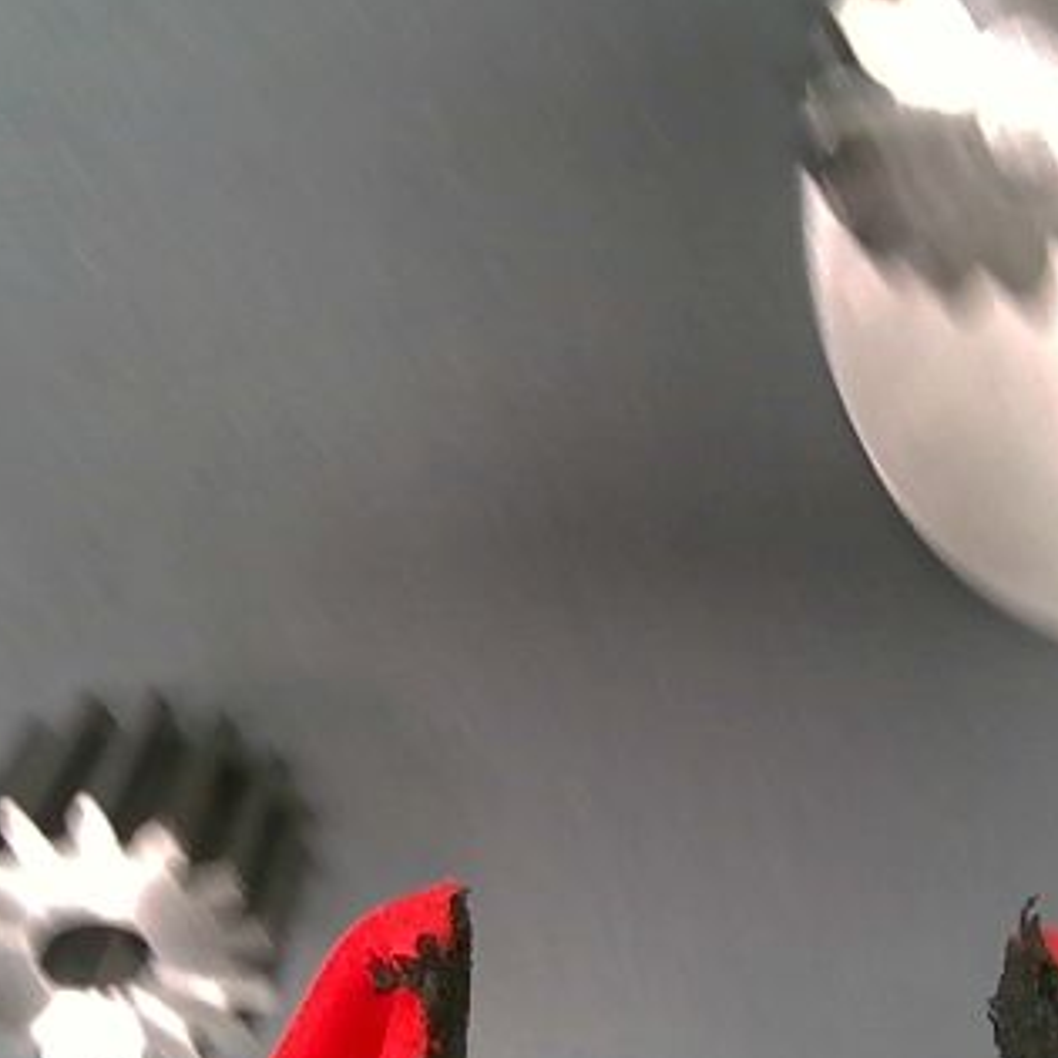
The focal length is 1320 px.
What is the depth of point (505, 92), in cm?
15.9
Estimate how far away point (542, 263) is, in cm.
16.9
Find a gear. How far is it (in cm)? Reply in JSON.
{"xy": [89, 908], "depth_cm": 18.7}
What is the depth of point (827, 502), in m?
0.187
